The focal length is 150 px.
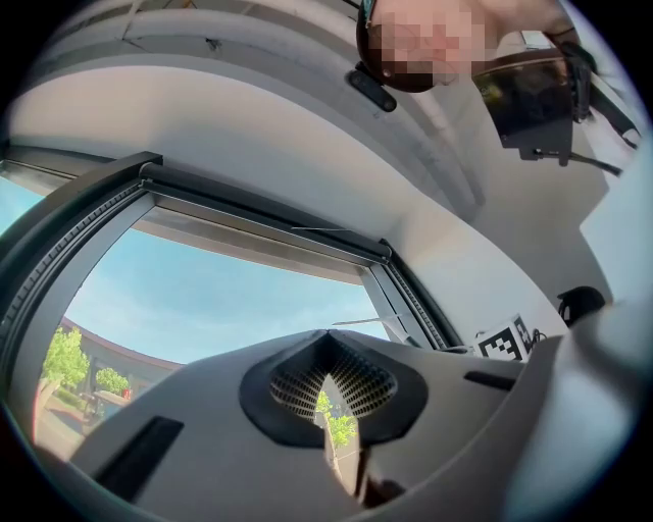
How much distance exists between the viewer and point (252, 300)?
399mm

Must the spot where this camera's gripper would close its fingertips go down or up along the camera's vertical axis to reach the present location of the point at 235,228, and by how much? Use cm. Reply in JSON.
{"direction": "up", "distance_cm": 13.6}

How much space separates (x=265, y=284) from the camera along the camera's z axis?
441 mm

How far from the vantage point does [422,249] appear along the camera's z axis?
1.673ft

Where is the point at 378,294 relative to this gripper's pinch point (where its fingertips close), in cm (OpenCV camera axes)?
(19.2, 8.5, 46.1)

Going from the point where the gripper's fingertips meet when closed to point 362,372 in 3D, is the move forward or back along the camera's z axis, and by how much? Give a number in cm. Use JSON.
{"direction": "back", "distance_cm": 3.9}

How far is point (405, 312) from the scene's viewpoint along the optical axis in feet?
1.457

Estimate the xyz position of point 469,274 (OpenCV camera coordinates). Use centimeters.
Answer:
(42.2, 4.8, 35.6)

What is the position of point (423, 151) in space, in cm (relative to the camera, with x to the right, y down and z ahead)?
(49.8, -54.8, 61.4)

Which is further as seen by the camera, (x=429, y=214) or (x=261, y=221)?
(x=429, y=214)

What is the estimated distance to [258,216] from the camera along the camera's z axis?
33.7cm

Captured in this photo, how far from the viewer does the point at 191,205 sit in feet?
0.993

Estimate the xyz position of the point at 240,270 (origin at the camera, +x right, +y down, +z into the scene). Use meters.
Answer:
(-0.249, 0.036, 0.412)

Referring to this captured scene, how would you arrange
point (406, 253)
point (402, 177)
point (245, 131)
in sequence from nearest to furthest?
point (245, 131) → point (402, 177) → point (406, 253)

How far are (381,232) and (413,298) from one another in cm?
31.0

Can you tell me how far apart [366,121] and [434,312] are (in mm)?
754

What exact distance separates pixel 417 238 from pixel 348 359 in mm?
581

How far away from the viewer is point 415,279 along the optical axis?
49.2 cm

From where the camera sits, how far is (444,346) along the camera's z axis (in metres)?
0.317

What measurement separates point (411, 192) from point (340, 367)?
636 mm

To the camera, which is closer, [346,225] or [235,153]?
[235,153]

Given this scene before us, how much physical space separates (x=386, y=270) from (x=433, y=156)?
0.691 m

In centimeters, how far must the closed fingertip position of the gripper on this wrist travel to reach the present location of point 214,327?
36.6

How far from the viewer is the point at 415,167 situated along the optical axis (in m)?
0.670

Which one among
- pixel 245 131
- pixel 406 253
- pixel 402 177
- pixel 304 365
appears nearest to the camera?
pixel 304 365

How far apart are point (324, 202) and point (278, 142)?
9.07 inches

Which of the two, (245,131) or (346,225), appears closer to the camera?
(245,131)
